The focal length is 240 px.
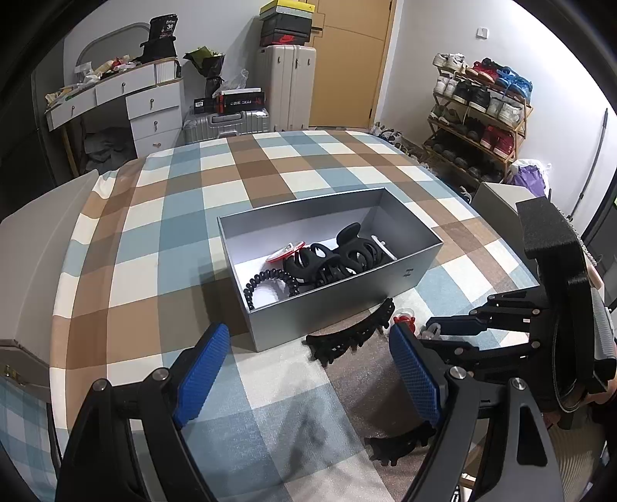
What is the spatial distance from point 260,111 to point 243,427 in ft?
4.39

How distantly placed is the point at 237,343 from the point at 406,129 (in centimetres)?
227.4

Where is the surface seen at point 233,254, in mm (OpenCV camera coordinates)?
(-73, -10, 220)

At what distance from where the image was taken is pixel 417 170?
1.515 feet

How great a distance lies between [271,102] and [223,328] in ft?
4.89

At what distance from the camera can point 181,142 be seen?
1183mm

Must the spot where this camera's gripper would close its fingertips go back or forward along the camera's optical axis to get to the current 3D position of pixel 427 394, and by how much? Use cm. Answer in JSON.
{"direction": "back", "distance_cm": 6.4}

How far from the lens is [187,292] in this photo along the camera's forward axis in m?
0.21

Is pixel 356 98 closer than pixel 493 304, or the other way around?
pixel 493 304

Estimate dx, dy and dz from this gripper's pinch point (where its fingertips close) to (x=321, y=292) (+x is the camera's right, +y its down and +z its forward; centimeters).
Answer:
(0.8, -1.7, 2.0)

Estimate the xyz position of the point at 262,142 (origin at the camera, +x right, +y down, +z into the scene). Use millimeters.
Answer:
(-103, -268, 468)

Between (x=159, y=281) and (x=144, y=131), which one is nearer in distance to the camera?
(x=159, y=281)

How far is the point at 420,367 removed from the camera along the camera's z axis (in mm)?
77

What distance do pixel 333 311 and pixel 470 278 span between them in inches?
8.17

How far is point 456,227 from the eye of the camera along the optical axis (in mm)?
331

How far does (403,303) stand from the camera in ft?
0.74

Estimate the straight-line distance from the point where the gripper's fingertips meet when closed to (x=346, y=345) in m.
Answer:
0.07

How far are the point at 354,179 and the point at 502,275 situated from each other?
29.2 cm

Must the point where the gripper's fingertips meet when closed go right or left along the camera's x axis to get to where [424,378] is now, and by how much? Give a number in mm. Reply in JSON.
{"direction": "right", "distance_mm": 42}

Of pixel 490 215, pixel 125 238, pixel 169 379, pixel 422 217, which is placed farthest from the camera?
pixel 490 215

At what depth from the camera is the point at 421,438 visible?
0.13 meters

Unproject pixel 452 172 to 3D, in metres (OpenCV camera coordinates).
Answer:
(0.968, -0.624, 1.311)

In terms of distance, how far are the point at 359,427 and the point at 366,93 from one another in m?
2.47

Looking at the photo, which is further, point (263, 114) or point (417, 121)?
point (417, 121)

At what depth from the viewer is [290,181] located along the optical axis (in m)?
0.36

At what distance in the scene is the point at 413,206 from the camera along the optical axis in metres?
0.35

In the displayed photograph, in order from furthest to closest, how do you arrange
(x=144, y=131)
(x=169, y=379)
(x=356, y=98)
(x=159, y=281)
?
(x=356, y=98) > (x=144, y=131) > (x=159, y=281) > (x=169, y=379)
